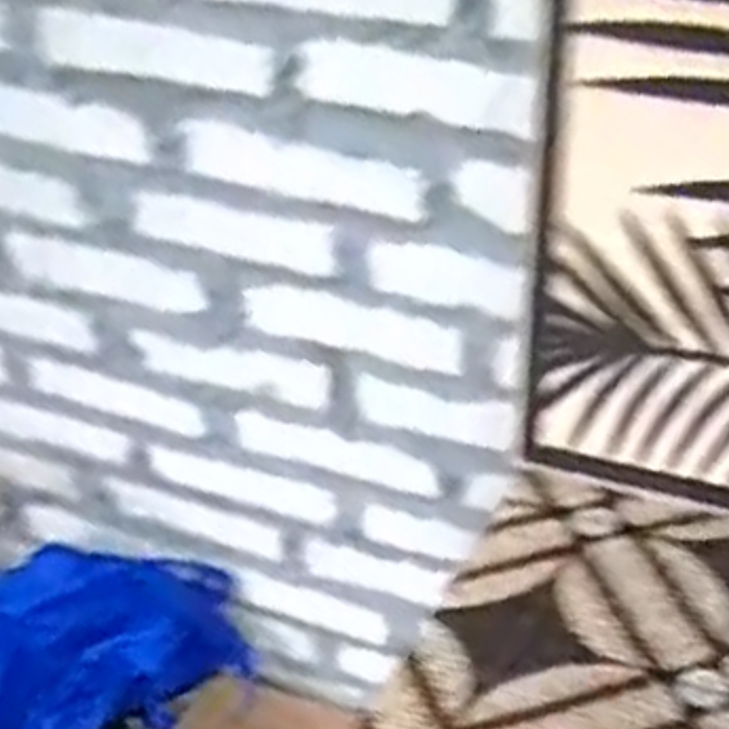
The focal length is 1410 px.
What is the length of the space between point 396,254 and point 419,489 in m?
0.20

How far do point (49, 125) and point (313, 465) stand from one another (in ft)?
1.10

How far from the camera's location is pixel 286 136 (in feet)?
3.39

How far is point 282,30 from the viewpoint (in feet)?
3.15

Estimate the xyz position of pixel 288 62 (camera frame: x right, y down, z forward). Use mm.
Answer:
(-49, -198, 963)

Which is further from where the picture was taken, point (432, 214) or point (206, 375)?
point (206, 375)

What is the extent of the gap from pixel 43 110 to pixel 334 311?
0.26 m

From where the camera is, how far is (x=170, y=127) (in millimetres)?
1093

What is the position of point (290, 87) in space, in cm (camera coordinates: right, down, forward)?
(-4.9, -18.5, 98.1)

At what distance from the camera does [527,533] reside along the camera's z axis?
81.2 cm

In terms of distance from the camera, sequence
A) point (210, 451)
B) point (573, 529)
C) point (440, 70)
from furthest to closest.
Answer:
point (210, 451)
point (440, 70)
point (573, 529)

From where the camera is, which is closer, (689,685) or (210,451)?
(689,685)

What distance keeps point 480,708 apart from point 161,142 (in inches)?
21.90

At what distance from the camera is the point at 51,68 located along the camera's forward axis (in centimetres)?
107.4

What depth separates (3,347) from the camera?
4.198 feet

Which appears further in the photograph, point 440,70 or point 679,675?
point 440,70

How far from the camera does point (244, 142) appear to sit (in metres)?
1.06

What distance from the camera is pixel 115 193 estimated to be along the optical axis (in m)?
1.12

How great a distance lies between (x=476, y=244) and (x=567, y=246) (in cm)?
18.7

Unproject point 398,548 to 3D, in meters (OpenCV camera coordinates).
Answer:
(0.029, 0.156, 1.193)

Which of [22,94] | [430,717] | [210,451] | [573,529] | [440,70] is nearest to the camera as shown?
[430,717]

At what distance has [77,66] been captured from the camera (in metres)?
1.07

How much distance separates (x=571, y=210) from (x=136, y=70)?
0.40 metres
